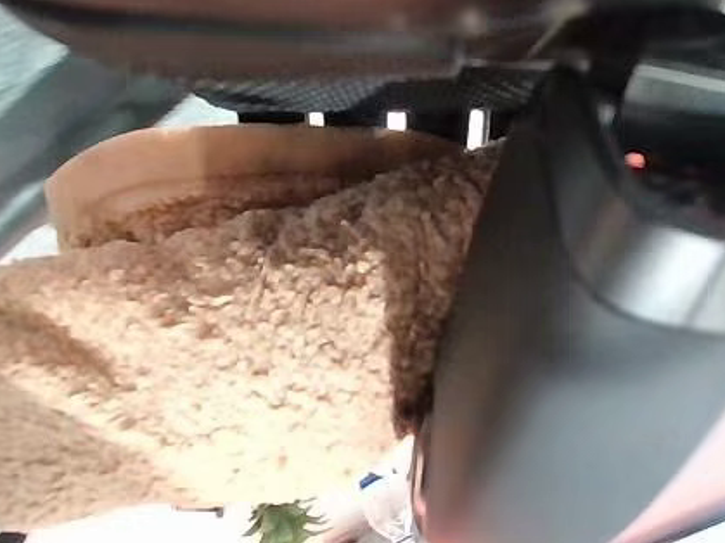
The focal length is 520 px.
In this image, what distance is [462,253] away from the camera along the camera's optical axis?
0.083 meters

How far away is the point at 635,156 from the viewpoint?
0.186 feet

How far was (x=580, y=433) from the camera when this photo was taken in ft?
0.232

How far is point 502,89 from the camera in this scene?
7.3cm

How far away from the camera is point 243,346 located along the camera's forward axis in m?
0.088

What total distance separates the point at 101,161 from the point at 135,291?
0.112 feet

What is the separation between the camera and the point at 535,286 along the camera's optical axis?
0.064 meters

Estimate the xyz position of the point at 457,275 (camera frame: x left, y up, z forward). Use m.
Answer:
(-0.015, -0.001, 0.084)

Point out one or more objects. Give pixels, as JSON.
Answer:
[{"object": "cloth", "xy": [187, 348]}]

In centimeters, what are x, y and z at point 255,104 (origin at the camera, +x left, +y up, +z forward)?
(1.8, 2.8, 9.0)

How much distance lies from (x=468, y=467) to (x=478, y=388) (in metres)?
0.016

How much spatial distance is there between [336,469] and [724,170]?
8.2 centimetres

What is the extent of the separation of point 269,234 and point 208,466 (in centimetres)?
4.5

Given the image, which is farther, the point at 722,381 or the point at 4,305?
the point at 4,305

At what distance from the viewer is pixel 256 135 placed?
0.314 ft

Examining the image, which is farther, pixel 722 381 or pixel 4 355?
pixel 4 355

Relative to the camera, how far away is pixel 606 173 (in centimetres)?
5.3
